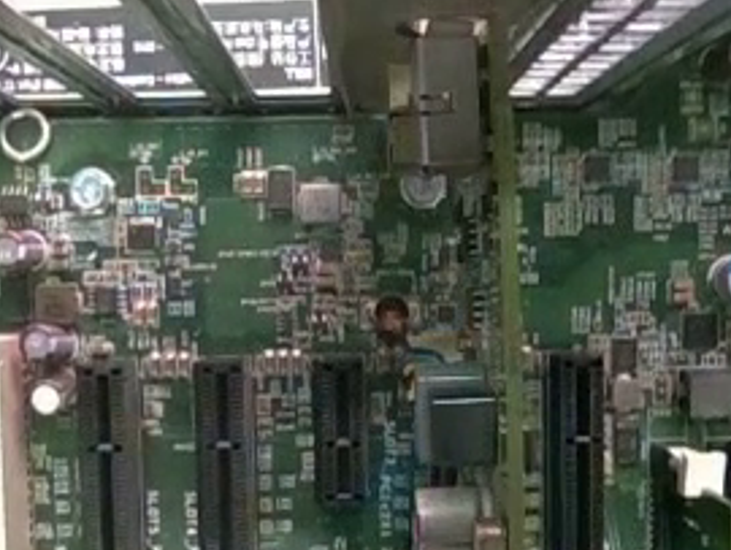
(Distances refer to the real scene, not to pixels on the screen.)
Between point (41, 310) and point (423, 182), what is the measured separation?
0.232 ft

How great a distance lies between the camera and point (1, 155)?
0.19m

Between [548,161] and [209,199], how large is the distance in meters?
0.06

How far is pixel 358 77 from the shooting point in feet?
0.49

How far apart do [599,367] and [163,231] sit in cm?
7.9

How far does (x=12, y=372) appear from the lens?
0.18m

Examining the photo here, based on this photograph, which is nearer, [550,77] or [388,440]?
[550,77]

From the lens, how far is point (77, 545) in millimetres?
189

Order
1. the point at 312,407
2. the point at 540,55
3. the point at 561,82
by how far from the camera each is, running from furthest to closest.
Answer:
the point at 312,407, the point at 561,82, the point at 540,55

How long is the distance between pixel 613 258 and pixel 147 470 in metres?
0.09

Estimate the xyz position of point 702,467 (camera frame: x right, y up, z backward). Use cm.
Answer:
(5.5, -3.1, -17.1)

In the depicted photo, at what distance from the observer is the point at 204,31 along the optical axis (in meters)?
0.13

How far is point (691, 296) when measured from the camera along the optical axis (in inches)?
7.49

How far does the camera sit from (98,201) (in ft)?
0.62

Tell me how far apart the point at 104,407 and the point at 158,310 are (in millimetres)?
20

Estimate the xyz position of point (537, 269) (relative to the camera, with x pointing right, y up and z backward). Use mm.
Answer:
(31, 1, -190)

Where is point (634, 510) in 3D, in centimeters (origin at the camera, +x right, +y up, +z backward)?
(4.9, -4.3, -19.1)

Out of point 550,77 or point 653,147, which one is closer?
point 550,77

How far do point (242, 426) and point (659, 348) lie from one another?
0.248 feet

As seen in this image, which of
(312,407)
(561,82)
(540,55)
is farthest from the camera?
(312,407)

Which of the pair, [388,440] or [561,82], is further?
[388,440]

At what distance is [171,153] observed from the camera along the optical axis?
0.19 metres

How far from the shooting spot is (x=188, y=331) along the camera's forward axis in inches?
7.46
